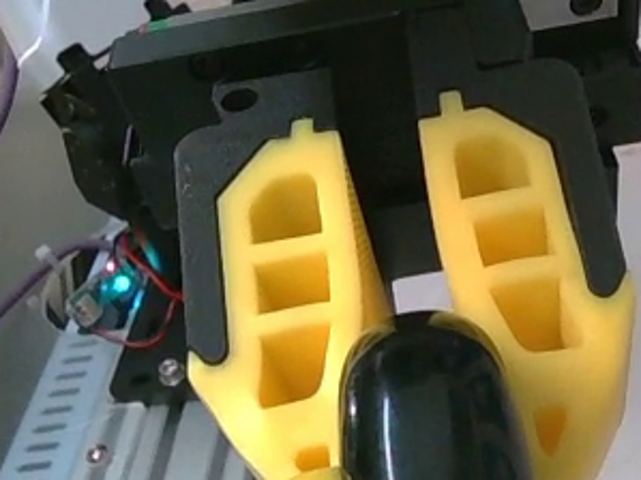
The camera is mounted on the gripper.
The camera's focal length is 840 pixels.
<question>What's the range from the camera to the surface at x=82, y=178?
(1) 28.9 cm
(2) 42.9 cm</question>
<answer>2</answer>
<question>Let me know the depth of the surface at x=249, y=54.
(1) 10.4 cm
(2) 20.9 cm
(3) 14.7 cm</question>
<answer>3</answer>
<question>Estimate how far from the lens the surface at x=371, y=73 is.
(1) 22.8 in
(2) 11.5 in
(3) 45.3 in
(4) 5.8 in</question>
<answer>4</answer>
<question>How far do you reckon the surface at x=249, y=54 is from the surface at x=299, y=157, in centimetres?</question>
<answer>2.6 cm</answer>
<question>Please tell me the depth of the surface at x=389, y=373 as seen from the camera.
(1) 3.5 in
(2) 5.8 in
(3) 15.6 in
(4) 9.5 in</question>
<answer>1</answer>
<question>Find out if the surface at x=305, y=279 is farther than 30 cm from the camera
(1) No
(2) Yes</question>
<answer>1</answer>
